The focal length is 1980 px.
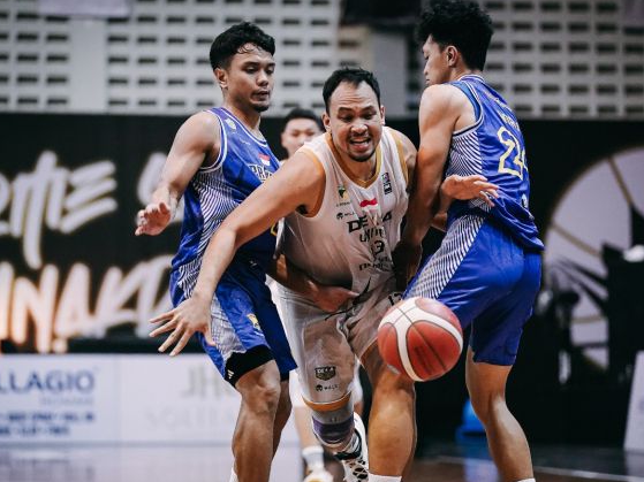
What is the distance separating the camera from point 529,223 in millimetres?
8040

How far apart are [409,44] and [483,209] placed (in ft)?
57.0

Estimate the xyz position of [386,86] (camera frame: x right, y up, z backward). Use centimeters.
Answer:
(80, 190, -2440)

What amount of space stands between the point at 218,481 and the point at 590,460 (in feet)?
14.7

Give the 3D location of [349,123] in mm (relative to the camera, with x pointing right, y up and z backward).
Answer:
(109, 462, -7779)

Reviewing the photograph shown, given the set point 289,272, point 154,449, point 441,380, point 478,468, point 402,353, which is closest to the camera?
point 402,353

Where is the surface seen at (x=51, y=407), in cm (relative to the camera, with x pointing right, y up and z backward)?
(-274, -169, -2009)

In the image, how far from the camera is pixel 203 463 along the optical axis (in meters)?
15.2

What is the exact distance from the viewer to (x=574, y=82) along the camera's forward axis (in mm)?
25820

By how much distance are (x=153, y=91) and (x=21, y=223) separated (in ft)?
8.20

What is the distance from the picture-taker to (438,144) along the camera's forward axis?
7.81 metres

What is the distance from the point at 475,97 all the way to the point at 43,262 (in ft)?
55.3

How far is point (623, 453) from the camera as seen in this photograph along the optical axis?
17.0 metres

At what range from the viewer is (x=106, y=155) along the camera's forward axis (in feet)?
79.8

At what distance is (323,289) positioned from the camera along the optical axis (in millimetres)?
8458

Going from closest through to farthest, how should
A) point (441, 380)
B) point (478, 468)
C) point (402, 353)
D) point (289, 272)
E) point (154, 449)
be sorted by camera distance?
point (402, 353), point (289, 272), point (478, 468), point (154, 449), point (441, 380)

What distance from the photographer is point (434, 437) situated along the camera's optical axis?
2249cm

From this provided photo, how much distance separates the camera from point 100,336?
24.1 m

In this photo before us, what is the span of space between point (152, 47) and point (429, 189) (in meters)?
17.6

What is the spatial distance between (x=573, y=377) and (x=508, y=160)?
15.2 m

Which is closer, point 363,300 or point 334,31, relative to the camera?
point 363,300

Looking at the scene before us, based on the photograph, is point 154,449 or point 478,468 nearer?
point 478,468

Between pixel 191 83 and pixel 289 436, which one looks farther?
pixel 191 83
